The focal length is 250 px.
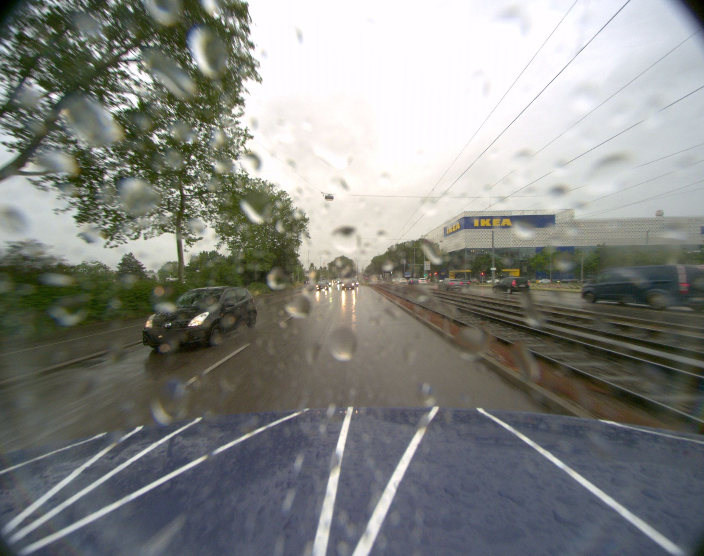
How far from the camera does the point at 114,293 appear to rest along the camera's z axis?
36.0ft

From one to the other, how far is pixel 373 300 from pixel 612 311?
13.1 m

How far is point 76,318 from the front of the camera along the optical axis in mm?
9004

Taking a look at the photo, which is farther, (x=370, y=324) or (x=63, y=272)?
(x=63, y=272)

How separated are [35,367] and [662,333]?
15.9 meters

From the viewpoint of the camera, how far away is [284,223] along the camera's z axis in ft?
108

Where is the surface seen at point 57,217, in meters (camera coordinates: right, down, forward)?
(-12.05, -2.45, 10.26)

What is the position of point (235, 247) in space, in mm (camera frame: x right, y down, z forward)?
(-17177, -4478, 37030)

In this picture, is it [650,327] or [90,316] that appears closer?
[650,327]

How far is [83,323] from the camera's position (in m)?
9.22

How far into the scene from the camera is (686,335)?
6961 mm

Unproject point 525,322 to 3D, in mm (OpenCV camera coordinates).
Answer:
(6021, 1563, 8778)

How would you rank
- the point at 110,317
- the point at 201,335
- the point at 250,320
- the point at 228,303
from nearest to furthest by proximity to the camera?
1. the point at 201,335
2. the point at 228,303
3. the point at 250,320
4. the point at 110,317

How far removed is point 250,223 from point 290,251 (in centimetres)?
654

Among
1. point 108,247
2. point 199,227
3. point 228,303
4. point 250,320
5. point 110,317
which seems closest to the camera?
point 228,303

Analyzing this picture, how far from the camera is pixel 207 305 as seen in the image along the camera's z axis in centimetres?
773

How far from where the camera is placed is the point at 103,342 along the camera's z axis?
7309 mm

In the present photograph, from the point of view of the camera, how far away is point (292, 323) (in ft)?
31.9

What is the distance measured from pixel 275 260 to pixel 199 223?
49.6 ft

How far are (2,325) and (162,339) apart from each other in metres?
5.99

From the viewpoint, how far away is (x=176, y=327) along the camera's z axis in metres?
5.63

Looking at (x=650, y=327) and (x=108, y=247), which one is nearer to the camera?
(x=650, y=327)

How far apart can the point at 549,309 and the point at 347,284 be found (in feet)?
84.1
